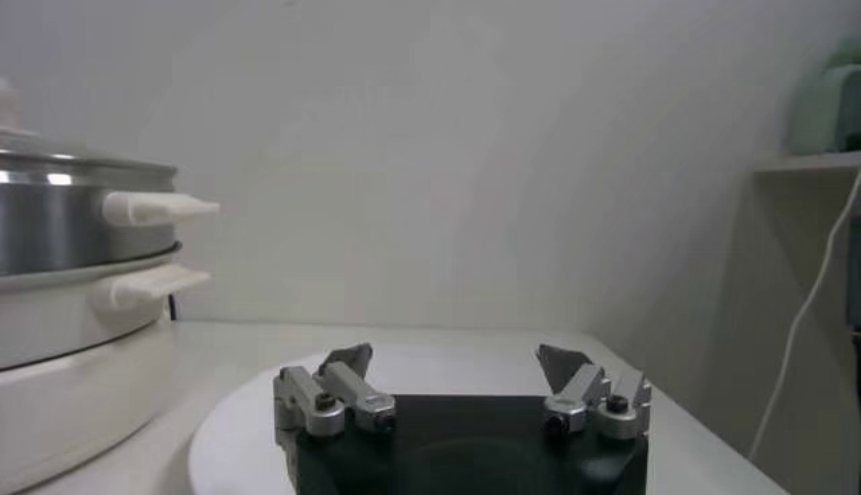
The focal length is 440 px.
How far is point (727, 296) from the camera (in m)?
0.749
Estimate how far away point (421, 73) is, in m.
0.636
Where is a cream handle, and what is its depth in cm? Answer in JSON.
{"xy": [121, 292], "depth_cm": 30.7}
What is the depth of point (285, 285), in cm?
67.1
